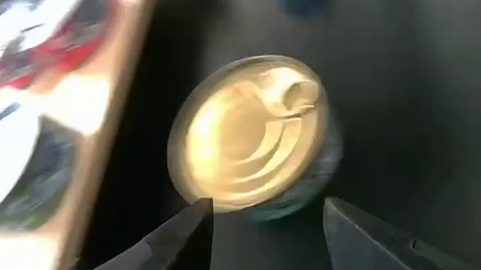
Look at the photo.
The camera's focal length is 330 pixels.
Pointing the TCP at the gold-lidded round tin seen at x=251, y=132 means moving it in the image up.
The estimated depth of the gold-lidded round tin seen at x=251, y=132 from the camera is fifteen centimetres.
